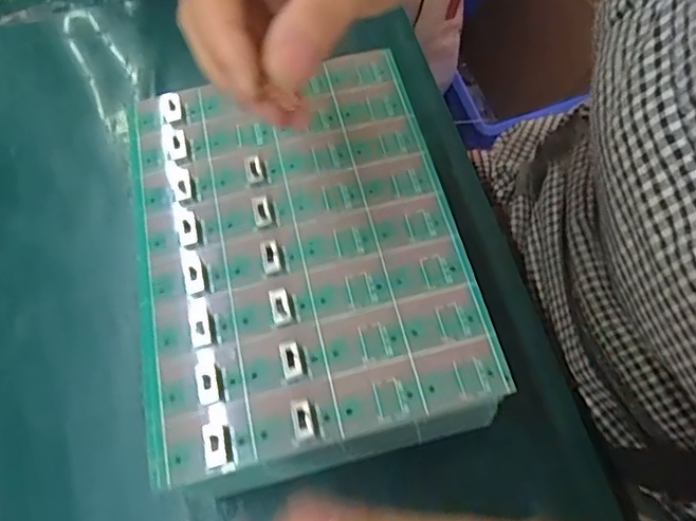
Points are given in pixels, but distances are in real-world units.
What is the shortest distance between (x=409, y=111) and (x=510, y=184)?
20.6 cm

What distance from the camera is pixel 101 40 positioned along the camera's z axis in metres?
0.394

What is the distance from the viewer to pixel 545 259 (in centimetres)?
40.4

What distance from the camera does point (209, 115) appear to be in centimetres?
27.9

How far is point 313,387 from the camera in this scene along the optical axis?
0.736 ft

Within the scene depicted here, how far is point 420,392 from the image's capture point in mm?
222

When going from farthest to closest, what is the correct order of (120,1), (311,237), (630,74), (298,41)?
(120,1) > (311,237) > (630,74) > (298,41)

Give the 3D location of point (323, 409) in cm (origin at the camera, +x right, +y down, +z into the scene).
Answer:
(-0.8, 5.2, 22.2)

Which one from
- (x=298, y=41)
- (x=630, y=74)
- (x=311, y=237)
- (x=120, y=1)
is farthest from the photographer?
(x=120, y=1)

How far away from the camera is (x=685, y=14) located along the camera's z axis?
0.627 feet

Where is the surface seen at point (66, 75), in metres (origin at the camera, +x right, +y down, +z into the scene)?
(-0.175, -0.116, 0.379)

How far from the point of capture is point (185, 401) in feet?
0.744

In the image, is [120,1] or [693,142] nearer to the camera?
[693,142]

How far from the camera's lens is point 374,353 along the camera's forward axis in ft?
0.749

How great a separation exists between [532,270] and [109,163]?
0.280m

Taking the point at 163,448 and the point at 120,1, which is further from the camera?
the point at 120,1

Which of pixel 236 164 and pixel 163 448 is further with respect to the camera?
pixel 236 164

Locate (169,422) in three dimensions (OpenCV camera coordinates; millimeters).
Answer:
(-62, 56, 226)

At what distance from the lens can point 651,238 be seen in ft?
0.694

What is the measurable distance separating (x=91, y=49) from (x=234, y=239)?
223mm

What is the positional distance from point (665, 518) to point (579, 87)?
2.767 ft

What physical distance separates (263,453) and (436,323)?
0.076m

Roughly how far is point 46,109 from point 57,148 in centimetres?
3.1
